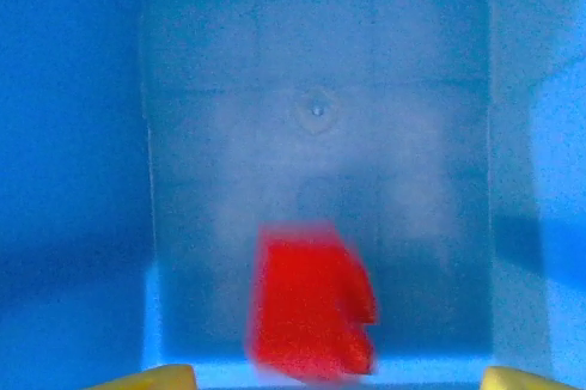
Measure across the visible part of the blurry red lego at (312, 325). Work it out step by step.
True size ≈ 5.4 cm
Opposite edges: (308, 382), (319, 228)
Size in pixels = √((319 − 308)² + (382 − 228)²) = 154 px
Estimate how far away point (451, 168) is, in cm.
16.9
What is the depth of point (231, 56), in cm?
16.9
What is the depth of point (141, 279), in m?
0.164
